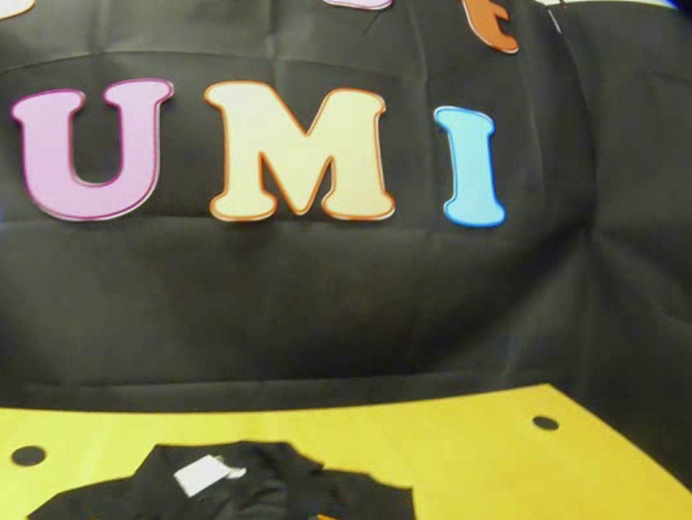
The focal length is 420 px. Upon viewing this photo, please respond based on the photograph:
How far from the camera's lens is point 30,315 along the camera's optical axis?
585 mm

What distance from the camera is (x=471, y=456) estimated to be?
0.490 metres

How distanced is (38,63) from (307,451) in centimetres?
88.9

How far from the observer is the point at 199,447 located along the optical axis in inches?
16.53

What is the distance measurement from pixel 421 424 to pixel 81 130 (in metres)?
0.784

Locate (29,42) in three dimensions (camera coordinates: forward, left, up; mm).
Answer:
(531, 541, 543)

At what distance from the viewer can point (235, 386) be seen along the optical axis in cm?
71.6

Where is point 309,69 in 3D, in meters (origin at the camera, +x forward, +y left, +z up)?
(0.696, 0.035, 0.402)

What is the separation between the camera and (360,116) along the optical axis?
72.3cm

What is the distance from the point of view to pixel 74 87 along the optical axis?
1.871ft

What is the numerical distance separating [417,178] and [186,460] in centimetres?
66.3

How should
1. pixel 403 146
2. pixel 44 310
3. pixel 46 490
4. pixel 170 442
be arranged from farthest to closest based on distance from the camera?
pixel 403 146
pixel 44 310
pixel 170 442
pixel 46 490

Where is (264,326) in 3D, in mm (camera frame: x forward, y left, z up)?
(722, 146, -137)

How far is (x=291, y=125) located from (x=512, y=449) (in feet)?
2.210

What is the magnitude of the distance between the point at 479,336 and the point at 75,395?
2.778 ft

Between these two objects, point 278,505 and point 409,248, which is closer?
point 278,505

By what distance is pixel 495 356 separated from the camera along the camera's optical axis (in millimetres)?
856

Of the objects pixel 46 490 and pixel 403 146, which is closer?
pixel 46 490

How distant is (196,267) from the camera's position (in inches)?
26.46

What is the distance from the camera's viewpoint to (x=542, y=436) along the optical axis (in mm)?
556

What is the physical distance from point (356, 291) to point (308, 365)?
18.4cm

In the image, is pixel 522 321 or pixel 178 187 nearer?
pixel 178 187

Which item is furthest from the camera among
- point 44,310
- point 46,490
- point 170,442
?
point 44,310
